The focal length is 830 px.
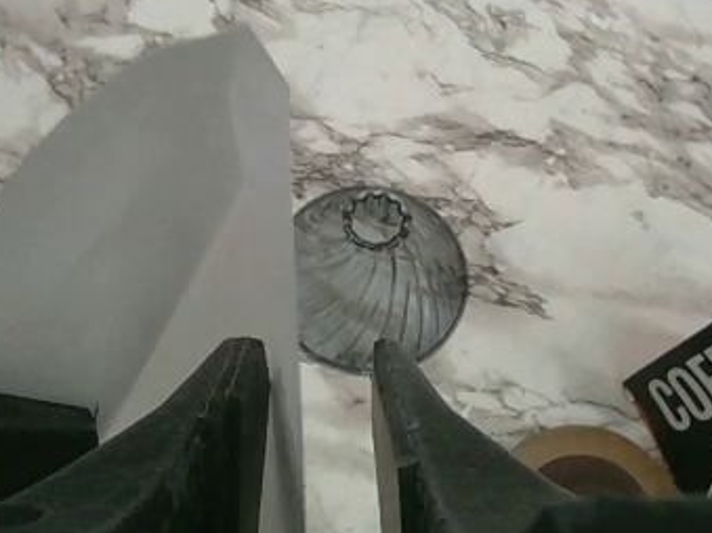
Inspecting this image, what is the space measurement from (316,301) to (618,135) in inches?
8.22

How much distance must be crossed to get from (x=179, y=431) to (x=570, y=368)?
1.220 feet

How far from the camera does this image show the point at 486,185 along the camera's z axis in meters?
0.48

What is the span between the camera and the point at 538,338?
449mm

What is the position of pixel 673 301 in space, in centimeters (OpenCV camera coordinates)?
(17.6, 1.9, 45.8)

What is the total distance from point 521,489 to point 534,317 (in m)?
0.38

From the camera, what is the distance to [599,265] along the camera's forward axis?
1.522 ft

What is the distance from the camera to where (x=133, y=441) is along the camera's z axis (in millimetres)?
96

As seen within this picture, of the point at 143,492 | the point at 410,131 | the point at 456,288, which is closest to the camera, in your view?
the point at 143,492

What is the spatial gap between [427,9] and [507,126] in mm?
96

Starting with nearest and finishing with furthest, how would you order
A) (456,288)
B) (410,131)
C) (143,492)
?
(143,492) → (456,288) → (410,131)

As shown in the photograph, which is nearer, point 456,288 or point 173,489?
point 173,489

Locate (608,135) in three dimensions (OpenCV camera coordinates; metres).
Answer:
(0.151, -0.079, 0.494)

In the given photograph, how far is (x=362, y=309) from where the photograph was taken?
17.72 inches

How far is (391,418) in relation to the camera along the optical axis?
104mm

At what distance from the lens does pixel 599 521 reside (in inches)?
1.29

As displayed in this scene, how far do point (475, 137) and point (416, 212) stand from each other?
63mm

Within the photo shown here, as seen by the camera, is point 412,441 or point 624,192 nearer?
point 412,441

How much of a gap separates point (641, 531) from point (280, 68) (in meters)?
0.49

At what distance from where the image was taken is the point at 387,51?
51.0cm

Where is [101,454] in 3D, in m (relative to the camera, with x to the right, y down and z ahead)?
(-0.028, 0.021, 0.092)

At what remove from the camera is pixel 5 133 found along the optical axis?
0.48 m

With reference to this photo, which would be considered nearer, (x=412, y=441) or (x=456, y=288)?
(x=412, y=441)
